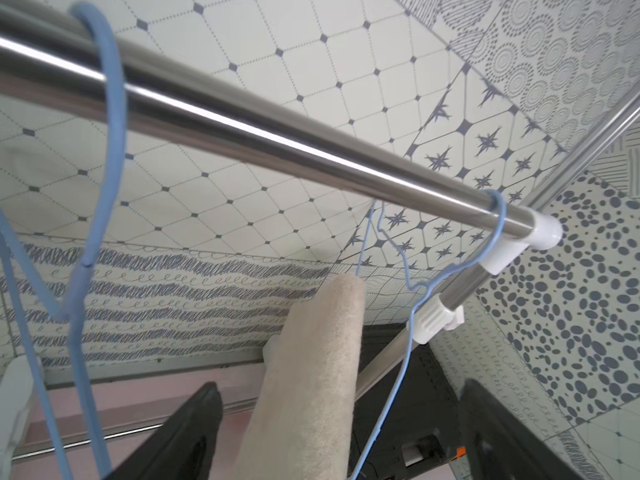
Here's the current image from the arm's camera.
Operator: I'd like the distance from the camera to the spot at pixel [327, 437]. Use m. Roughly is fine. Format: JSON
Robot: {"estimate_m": 0.26}
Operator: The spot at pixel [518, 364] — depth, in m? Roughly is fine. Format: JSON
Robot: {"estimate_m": 0.58}
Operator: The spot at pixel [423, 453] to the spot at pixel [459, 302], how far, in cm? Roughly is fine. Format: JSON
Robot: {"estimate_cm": 48}
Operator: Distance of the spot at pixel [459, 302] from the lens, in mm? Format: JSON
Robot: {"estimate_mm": 261}
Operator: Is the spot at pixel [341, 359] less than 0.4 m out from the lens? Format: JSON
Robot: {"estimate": true}
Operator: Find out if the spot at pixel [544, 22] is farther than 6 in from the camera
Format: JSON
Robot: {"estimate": true}
